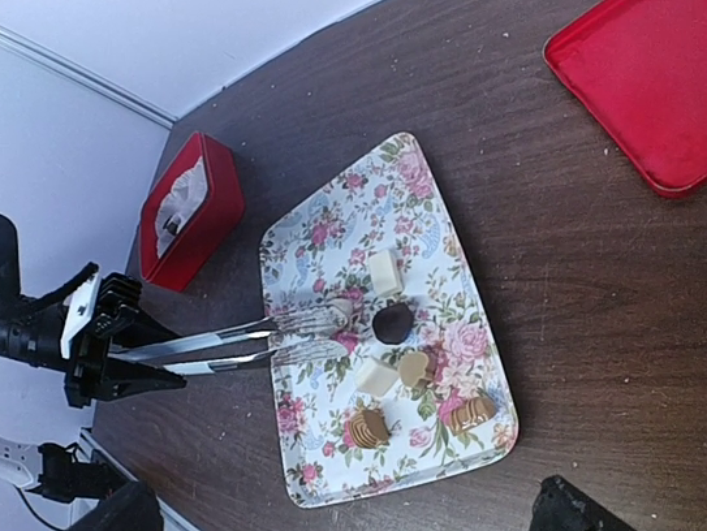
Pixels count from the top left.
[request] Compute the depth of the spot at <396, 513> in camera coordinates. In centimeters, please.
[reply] 29.5
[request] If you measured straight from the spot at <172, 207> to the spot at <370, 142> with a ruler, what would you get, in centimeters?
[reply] 39.1
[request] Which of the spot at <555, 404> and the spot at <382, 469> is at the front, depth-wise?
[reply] spot at <555, 404>
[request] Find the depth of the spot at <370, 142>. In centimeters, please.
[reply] 44.9
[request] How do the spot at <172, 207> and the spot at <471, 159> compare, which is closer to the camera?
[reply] spot at <471, 159>
